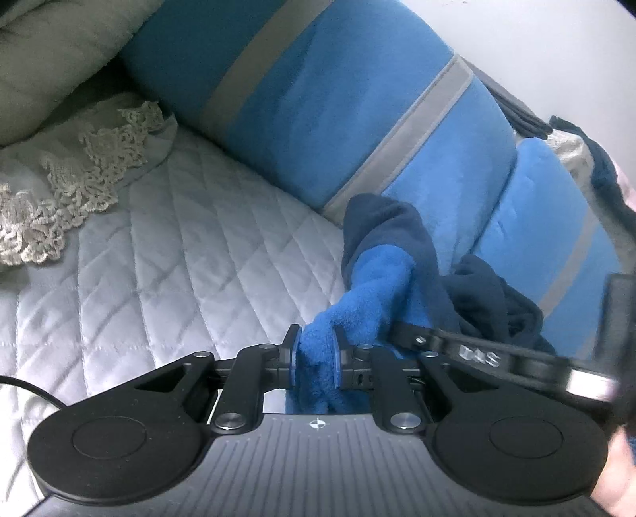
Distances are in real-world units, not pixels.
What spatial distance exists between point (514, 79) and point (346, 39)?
21.64 inches

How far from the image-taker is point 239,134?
33.2cm

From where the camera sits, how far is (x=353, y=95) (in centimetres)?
30.4

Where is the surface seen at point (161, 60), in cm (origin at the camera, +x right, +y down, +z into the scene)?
(-19.2, -25.4, 25.9)

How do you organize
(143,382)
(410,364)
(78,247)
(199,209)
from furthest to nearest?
(199,209) > (78,247) > (410,364) > (143,382)

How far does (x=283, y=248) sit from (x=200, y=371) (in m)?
0.23

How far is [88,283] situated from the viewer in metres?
0.15

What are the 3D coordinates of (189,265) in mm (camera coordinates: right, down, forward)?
(-101, -1, 219)

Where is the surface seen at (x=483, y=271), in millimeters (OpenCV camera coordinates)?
(201, 5, 318)

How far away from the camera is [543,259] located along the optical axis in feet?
1.25

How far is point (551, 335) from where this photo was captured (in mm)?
415

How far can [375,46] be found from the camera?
0.932 ft

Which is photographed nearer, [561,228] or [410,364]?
[410,364]

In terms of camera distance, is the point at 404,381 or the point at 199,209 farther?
the point at 199,209

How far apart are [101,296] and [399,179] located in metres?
0.33

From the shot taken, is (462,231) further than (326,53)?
Yes

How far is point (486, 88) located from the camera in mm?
335

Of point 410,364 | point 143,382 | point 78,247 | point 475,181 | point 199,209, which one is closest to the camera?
point 143,382

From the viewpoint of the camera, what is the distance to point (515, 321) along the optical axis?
0.38m

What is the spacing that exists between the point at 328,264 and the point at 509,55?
2.373 feet

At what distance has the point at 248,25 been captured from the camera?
25.7 cm

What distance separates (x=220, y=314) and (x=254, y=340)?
3.0 centimetres

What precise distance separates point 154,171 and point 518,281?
20.69 inches
